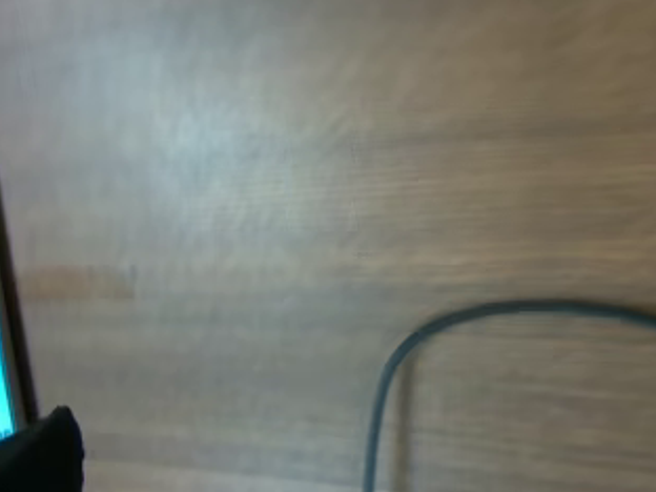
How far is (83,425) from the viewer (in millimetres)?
335

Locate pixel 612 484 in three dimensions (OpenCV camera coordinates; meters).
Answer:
(0.100, 0.084, 0.234)

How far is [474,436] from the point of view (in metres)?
0.254

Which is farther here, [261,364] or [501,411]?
[261,364]

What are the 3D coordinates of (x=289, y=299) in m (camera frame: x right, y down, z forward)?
(-0.015, 0.021, 0.281)

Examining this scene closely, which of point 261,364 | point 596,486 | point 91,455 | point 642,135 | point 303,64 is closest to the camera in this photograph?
point 642,135

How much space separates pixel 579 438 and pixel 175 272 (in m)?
0.176

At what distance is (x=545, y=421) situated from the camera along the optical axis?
241 mm

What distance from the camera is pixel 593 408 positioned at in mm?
233

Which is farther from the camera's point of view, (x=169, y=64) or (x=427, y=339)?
(x=169, y=64)

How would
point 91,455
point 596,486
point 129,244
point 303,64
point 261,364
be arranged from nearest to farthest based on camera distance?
point 596,486 < point 303,64 < point 261,364 < point 129,244 < point 91,455

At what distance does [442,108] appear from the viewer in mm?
244

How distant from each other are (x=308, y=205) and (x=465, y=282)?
7.0 centimetres

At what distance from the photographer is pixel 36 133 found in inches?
12.92

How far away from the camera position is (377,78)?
254 millimetres

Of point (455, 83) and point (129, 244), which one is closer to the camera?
point (455, 83)

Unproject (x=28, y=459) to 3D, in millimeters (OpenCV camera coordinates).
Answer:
(-36, 26, 89)

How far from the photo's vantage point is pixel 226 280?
0.960 feet

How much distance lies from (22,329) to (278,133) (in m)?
0.165

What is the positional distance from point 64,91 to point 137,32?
1.87 inches

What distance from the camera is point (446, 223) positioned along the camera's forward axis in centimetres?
24.9

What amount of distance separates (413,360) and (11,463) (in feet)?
0.621

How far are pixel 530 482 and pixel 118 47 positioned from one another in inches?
9.64
